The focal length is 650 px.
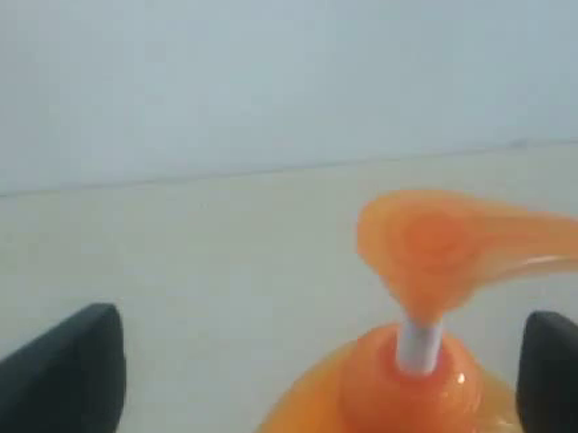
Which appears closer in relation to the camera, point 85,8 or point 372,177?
point 85,8

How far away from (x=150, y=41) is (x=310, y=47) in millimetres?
128

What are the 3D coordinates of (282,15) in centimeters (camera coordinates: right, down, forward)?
(-0.5, -16.1, 52.1)

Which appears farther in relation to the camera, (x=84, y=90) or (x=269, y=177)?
(x=269, y=177)

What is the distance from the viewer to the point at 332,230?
56.8cm

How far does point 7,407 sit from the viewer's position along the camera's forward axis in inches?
3.26

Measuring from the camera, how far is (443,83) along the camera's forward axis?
0.580 meters

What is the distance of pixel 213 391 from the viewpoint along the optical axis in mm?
449

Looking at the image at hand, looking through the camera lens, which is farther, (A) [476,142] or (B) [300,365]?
(A) [476,142]

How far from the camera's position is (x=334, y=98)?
1.904 feet

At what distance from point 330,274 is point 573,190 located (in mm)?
251

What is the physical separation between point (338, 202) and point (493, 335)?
0.191 meters

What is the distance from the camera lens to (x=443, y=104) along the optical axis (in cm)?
59.6

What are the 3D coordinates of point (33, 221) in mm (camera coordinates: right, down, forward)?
(-224, 4, 597)

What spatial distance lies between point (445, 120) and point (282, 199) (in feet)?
0.564

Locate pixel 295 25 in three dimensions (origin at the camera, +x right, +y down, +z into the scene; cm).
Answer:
(0.6, -15.5, 52.9)

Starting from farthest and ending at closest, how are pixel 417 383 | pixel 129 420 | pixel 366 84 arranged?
pixel 366 84, pixel 129 420, pixel 417 383

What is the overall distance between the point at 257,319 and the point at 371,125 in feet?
0.722

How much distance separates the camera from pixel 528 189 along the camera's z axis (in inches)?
23.59

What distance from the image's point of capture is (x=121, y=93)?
21.91 inches

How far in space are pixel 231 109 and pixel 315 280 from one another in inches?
6.75

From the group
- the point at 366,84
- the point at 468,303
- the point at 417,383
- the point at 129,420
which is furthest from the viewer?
the point at 366,84

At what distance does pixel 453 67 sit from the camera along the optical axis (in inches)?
22.45
